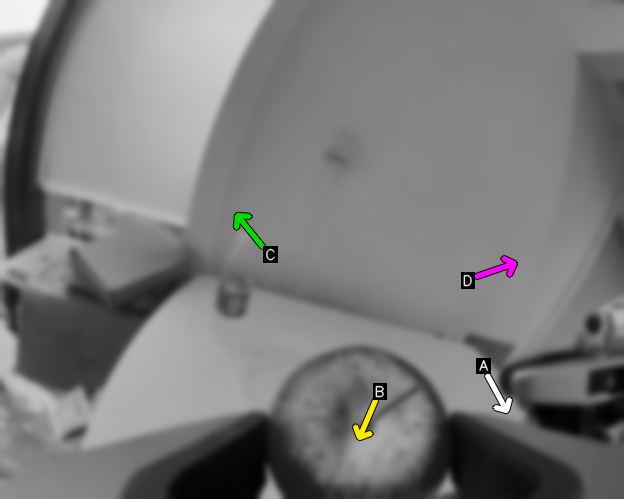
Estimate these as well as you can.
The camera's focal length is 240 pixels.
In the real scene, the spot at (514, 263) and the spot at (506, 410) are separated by 31.9 inches, point to point.
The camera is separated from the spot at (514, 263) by 38.3 inches.
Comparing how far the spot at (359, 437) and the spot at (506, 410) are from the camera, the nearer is the spot at (359, 437).
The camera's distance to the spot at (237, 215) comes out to 29.4 inches.
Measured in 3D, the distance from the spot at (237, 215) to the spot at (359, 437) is 29.6 inches.
